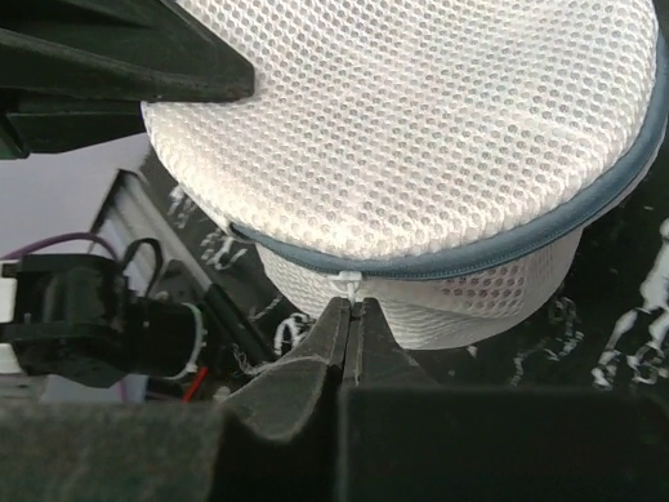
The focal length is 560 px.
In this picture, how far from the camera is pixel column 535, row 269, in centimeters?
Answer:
Looks like 17.2 centimeters.
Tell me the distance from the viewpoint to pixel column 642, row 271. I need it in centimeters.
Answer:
Looks like 24.7 centimeters.
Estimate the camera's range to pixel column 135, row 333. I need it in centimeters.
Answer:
42.8 centimeters or so.
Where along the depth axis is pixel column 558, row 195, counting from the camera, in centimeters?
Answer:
I'd say 13.6 centimeters.
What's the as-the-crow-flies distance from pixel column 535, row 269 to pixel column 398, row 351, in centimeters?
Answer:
That's roughly 8.8 centimeters.
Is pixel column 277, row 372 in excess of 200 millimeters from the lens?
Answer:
Nope
